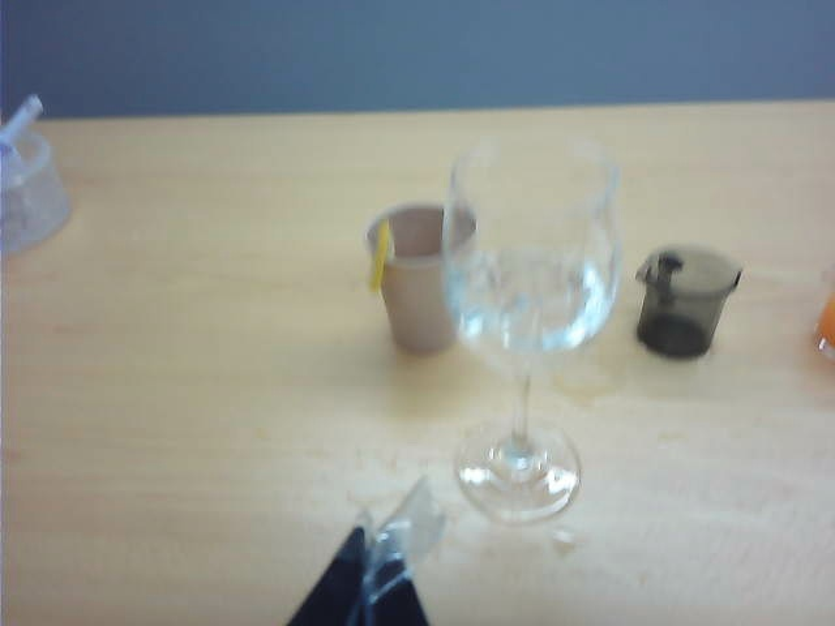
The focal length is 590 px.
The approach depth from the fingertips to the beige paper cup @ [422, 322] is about 29.6 cm.
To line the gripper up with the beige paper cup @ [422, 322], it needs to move 0.2 cm right.
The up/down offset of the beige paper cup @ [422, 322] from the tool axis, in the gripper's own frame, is 12.7 cm down.
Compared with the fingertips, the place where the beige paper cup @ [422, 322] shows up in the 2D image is higher.
